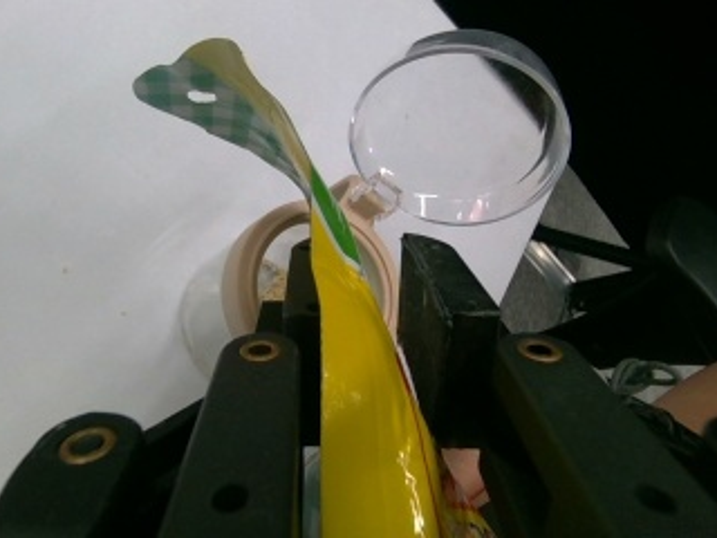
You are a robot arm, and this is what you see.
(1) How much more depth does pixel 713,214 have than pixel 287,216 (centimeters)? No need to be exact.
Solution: 22
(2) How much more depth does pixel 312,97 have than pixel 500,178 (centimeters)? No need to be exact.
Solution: 14
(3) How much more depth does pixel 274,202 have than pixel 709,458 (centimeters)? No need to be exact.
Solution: 24
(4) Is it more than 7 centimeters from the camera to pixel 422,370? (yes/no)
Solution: yes
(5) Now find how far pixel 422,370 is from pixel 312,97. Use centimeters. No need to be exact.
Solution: 29
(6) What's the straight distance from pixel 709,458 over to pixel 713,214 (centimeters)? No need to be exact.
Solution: 44
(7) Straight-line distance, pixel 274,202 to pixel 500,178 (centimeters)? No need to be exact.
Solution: 15
